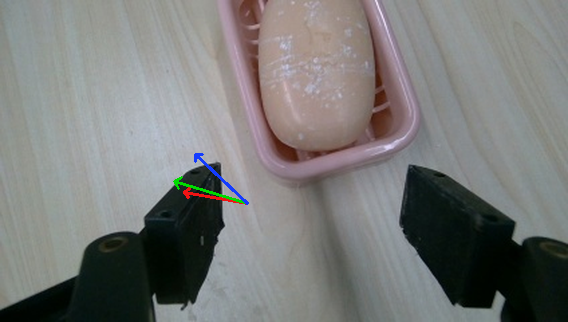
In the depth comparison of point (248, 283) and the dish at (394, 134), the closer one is the dish at (394, 134).
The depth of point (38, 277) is 173 mm.
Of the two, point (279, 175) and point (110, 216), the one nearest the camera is point (279, 175).
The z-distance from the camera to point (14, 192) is 181 mm.
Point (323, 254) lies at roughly 165 mm from the camera.
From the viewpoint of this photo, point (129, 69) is 189 mm away.
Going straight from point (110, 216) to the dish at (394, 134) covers 169 mm.
